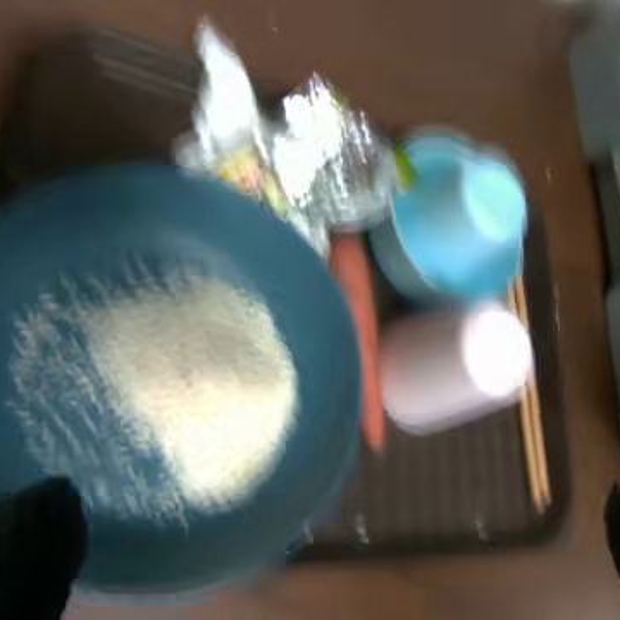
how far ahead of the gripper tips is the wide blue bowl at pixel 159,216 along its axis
0.230 m
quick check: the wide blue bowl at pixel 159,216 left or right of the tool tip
left
